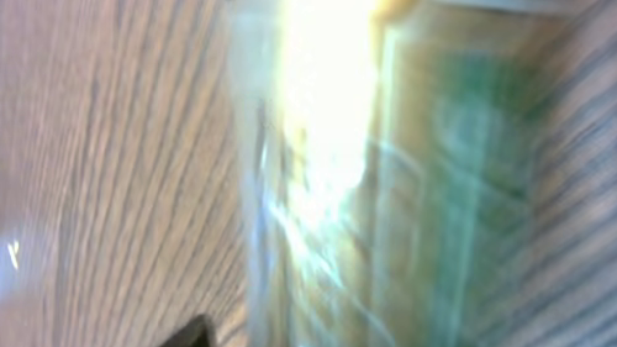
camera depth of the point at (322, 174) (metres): 0.135
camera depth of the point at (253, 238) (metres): 0.163
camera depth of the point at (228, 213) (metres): 0.169
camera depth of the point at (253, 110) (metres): 0.147
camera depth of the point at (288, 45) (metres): 0.132
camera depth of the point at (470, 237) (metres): 0.115
